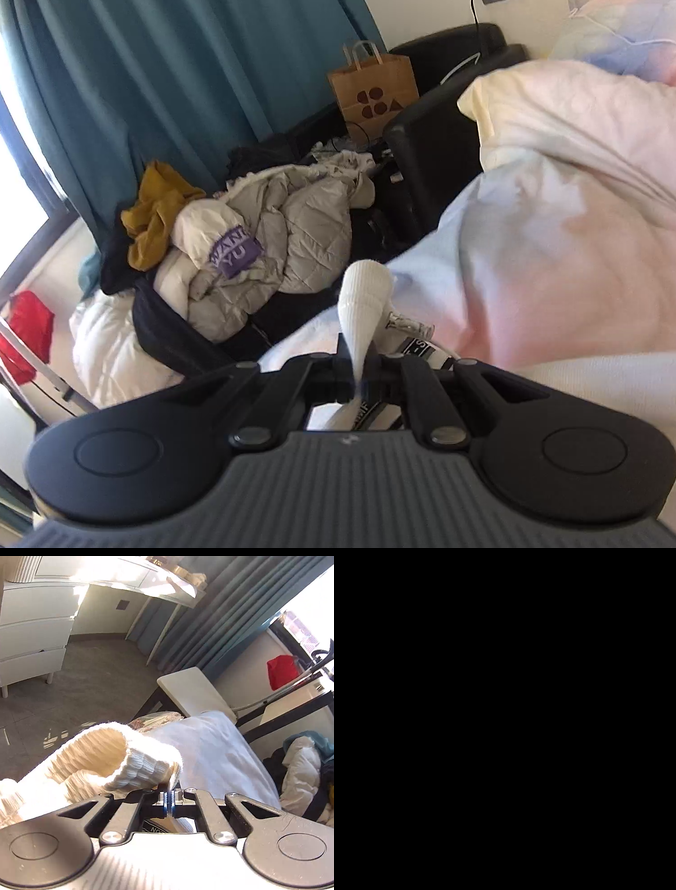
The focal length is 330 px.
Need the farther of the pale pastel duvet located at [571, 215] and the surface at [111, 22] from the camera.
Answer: the surface at [111, 22]
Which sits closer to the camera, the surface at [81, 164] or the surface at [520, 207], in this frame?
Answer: the surface at [520, 207]
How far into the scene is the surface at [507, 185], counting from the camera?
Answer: 0.267 m
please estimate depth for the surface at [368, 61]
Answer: 1.029 m
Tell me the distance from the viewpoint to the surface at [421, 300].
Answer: 0.224 m
